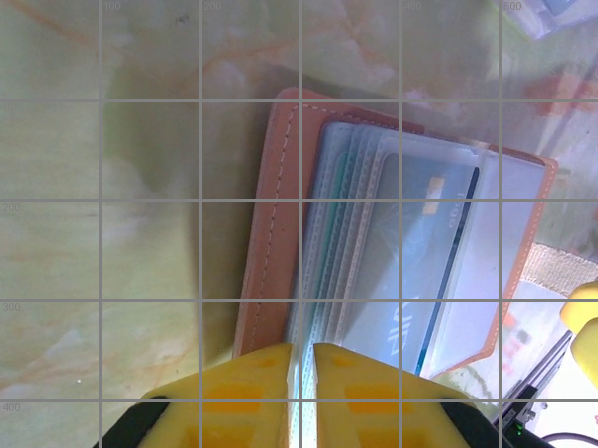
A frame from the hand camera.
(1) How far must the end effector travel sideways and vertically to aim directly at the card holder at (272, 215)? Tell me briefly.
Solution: That's 0.3 inches to the left and 1.4 inches up.
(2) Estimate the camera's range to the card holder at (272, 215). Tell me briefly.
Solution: Roughly 3.1 inches from the viewpoint.
